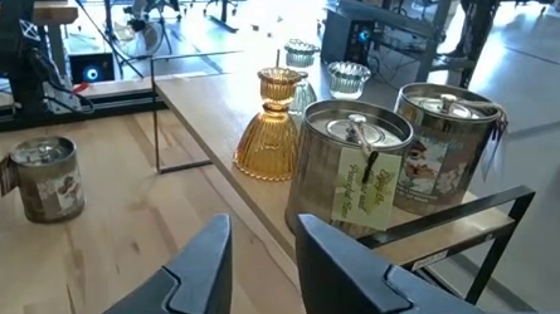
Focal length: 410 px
Input: If I'm looking through this camera, how far away is the surface at (72, 170)?
Output: 477 mm
Input: If I'm looking through this camera, how far away is the surface at (335, 16)?
Output: 3581 mm
Input: If I'm looking through this camera, how far away is the surface at (111, 266)?
Output: 442 mm
Input: If I'm looking through this camera, how far away is the surface at (296, 82)?
Output: 364 mm
